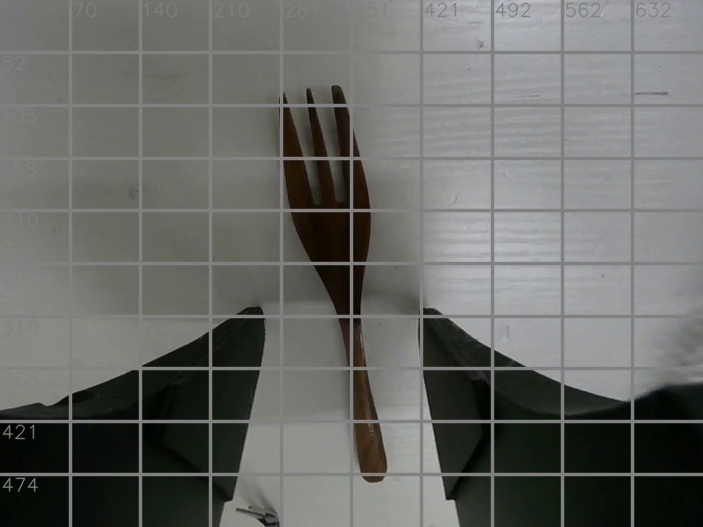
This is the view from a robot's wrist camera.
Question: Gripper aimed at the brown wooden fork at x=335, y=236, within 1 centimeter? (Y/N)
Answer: N.

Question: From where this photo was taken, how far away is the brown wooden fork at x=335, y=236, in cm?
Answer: ~13.4 centimeters.

